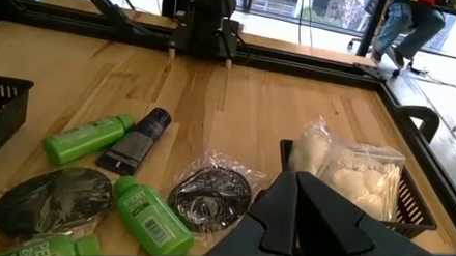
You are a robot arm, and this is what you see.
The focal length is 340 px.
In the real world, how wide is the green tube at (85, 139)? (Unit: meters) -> 0.035 meters
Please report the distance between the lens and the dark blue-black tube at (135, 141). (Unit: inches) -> 15.3 inches
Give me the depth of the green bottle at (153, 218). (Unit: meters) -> 0.303 meters
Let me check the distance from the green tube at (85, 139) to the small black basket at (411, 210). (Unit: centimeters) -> 36.8 centimeters
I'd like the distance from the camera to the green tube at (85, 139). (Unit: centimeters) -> 37.0 centimeters
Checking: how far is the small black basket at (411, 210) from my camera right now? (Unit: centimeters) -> 36.8 centimeters
